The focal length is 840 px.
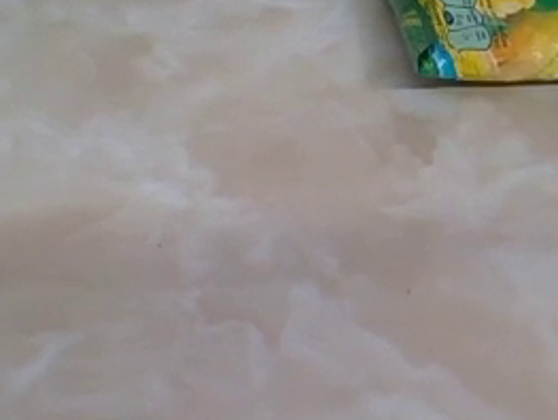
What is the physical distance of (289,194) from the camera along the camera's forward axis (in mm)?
228

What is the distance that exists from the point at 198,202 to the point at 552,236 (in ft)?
0.304

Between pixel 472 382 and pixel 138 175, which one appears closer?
pixel 472 382

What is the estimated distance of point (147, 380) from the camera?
7.29 inches

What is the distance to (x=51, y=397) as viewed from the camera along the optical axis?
18.2 centimetres

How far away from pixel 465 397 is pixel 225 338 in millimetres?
56

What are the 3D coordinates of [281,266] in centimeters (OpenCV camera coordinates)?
(0.0, 1.4, 20.9)

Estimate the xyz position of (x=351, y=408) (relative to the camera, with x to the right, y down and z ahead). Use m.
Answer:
(0.016, 0.043, 0.179)

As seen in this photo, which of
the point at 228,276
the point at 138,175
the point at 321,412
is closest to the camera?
the point at 321,412

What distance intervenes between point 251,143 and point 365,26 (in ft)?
0.224

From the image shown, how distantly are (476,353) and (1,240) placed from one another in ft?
0.406

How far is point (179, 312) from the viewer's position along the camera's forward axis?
199 mm

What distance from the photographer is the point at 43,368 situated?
0.188 m

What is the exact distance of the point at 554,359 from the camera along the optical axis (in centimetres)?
18.7

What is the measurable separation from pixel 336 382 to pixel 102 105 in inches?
4.78

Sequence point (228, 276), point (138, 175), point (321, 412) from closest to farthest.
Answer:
1. point (321, 412)
2. point (228, 276)
3. point (138, 175)

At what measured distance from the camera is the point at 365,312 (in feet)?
0.651

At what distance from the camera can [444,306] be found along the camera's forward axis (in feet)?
0.653

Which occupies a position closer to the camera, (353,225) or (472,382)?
(472,382)

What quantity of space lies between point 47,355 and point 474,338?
3.90 inches

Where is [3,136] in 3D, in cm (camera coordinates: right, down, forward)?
(-8.1, -2.1, 24.8)

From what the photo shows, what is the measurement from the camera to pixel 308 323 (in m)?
0.196

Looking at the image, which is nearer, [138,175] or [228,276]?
[228,276]
